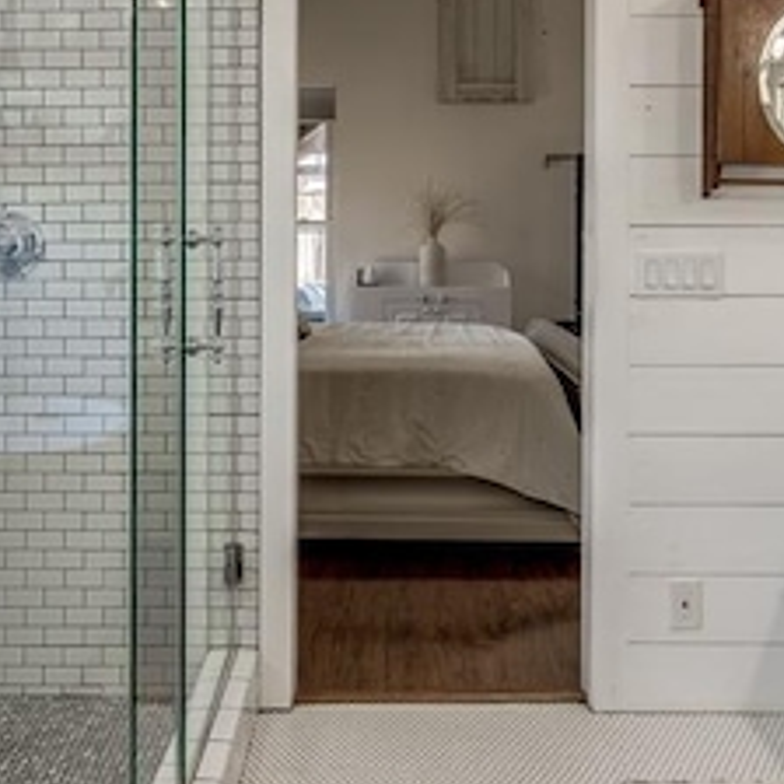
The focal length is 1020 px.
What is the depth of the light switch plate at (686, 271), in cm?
262.5
